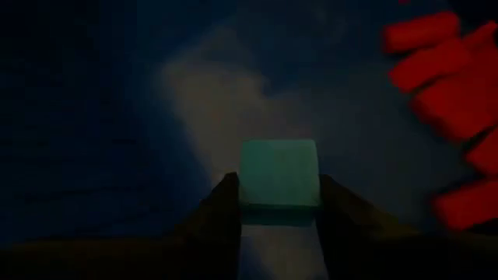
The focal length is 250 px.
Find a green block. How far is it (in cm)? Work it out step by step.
Location: (278, 194)
Opposite edges: (278, 140), (280, 223)
Size in pixels = sqrt((280 - 278)^2 + (223 - 140)^2) = 83 px
True size: about 3.2 cm
Depth = focal length * true size / size in pixels = 250 * 3.2 / 83 = 9.6 cm
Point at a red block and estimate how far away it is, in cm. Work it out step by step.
Location: (417, 33)
Opposite edges: (417, 17), (424, 46)
Size in pixels = sqrt((424 - 417)^2 + (46 - 17)^2) = 30 px
True size: about 3.1 cm
Depth = focal length * true size / size in pixels = 250 * 3.1 / 30 = 25.8 cm
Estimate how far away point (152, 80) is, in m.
0.34
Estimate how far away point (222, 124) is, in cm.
31.9
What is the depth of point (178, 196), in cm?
30.4
